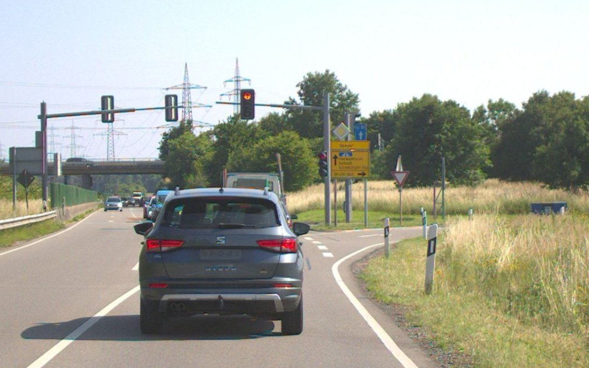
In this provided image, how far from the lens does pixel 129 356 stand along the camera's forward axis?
18.7 m

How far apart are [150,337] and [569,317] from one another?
5936mm

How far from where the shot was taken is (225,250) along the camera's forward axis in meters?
20.7

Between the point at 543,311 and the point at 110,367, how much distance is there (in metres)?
9.54

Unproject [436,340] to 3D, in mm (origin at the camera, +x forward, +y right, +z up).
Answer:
(20917, 1497, -1641)

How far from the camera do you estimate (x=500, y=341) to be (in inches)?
782

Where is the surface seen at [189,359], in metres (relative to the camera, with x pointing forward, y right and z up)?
(18.11, -0.96, -1.60)

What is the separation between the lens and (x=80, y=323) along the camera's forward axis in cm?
2310

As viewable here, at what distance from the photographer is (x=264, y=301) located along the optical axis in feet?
67.1

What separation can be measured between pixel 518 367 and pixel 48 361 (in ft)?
13.7

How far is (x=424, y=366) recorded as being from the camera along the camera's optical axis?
58.1 ft

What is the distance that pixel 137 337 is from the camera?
2105 cm

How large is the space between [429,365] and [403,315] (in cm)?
757

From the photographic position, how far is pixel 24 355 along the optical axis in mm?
18519

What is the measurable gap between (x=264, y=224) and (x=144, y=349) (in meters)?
2.08

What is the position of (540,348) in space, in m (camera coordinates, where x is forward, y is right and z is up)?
(19.79, 2.46, -1.63)

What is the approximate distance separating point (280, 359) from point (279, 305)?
2472 millimetres

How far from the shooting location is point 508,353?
1829 cm

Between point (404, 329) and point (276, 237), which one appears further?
point (404, 329)
